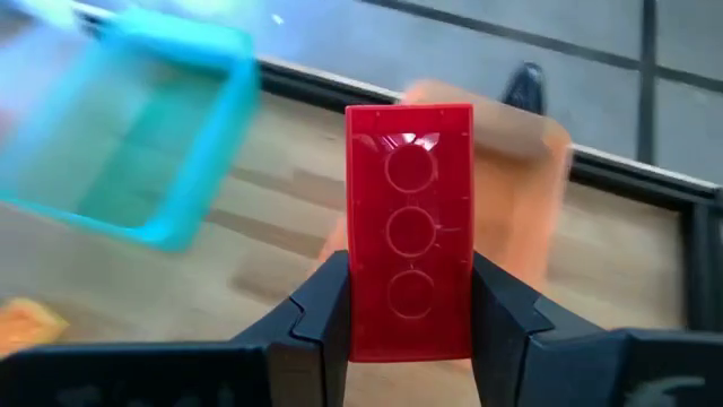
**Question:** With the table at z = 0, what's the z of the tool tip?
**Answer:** 6.9 inches.

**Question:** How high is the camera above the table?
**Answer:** 11.0 inches.

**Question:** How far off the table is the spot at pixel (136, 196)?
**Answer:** 0.0 inches.

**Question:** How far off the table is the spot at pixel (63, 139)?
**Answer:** 1.5 inches.

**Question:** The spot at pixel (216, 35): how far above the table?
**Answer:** 2.2 inches.

